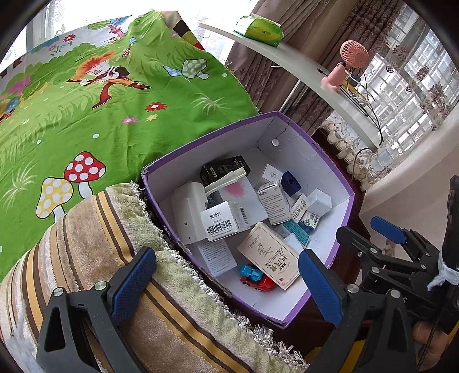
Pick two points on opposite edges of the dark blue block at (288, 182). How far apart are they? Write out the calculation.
Real span ≈ 5.0 cm
Edge pixels: (282, 174), (296, 193)
Span in the image = √((296 − 282)² + (193 − 174)²) = 24 px
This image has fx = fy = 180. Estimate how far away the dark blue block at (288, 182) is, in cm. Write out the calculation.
Depth = focal length × real span ÷ span in the image = 180 × 5.0 ÷ 24 = 37.5 cm
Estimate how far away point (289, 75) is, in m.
0.897
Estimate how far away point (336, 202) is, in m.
0.335
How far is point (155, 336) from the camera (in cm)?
6.3
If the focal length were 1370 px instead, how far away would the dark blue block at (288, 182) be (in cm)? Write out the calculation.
Depth = focal length × real span ÷ span in the image = 1370 × 5.0 ÷ 24 = 285.4 cm
